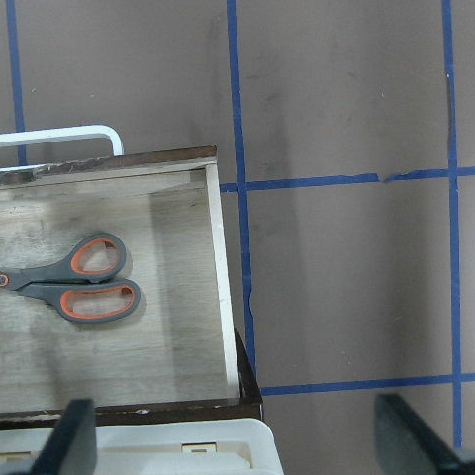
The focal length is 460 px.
the handle near [94, 302] along-axis offset from fingertips = 252 mm
forward distance from the gripper tips along the approach axis to the scissors near [77, 284] = 250 mm
the handle near [94, 302] horizontal side vs hand = Left
the scissors near [77, 284] lateral position vs fingertips = 120 mm to the left
